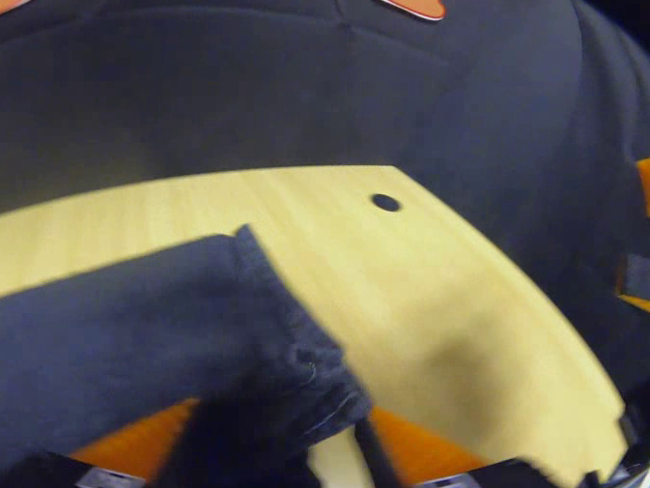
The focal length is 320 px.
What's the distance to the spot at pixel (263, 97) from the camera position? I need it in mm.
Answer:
About 335 mm
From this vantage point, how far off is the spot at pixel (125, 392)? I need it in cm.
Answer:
About 16.9 cm
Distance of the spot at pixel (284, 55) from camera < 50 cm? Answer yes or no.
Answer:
Yes
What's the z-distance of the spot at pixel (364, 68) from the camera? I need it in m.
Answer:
About 0.356 m
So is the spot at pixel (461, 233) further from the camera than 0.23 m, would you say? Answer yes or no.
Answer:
Yes
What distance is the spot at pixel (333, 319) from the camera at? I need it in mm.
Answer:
About 293 mm
